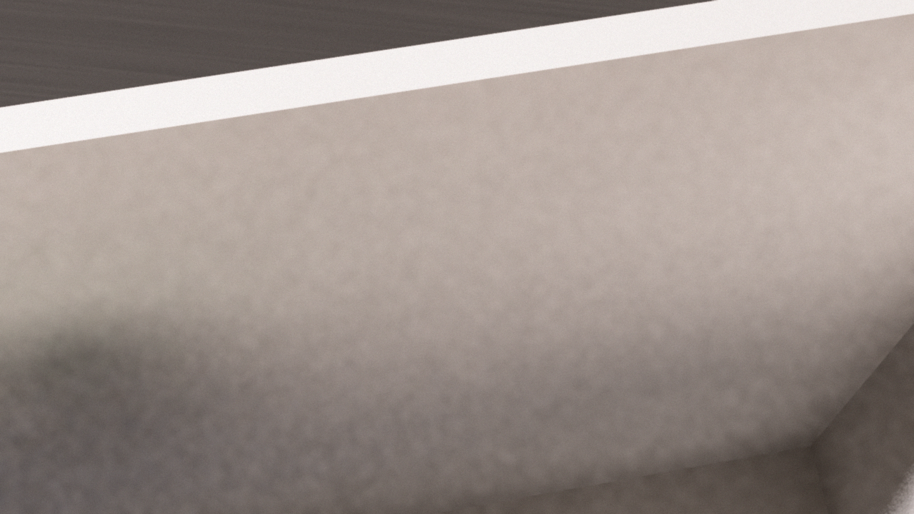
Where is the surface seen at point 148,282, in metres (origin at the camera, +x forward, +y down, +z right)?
(0.413, 0.003, -0.041)

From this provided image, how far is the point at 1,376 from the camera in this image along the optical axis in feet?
1.44

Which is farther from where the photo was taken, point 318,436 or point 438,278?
point 318,436

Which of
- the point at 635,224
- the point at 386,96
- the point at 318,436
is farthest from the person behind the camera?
the point at 318,436

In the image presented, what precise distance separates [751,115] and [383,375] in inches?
3.95

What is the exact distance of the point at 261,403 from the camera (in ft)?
1.57

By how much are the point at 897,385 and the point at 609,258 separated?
0.339 ft

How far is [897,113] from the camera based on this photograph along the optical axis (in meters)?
0.41

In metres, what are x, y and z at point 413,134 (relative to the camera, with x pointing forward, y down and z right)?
(0.381, -0.015, -0.005)

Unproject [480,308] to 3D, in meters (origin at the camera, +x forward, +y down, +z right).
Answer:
(0.457, 0.008, 0.004)

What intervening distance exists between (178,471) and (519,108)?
148 mm

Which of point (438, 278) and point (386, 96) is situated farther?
point (438, 278)

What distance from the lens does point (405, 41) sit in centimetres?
61.0

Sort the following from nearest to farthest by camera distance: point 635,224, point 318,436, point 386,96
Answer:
1. point 386,96
2. point 635,224
3. point 318,436

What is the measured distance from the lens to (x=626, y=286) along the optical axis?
1.517ft

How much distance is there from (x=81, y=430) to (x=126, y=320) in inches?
2.01

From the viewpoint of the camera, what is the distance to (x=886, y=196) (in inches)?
17.62

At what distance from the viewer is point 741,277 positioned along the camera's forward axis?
471 millimetres

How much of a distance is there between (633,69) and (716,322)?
0.12m

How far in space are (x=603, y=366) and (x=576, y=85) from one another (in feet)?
0.43

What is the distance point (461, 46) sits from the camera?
0.37 meters

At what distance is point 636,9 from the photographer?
0.62 m
